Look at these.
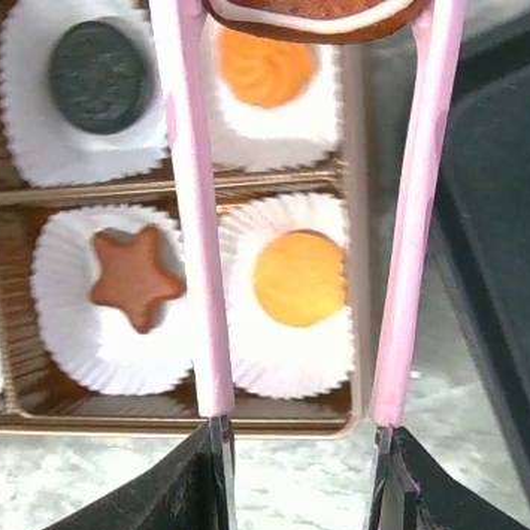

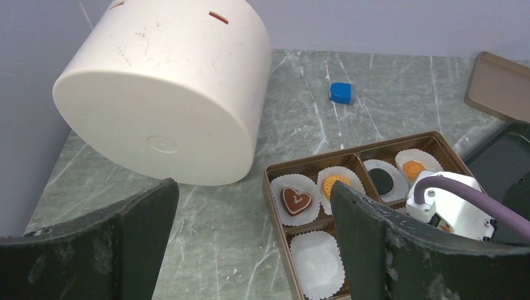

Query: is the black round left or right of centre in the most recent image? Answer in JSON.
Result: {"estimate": "right"}
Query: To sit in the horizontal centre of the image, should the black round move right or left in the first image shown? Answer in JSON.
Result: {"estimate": "right"}
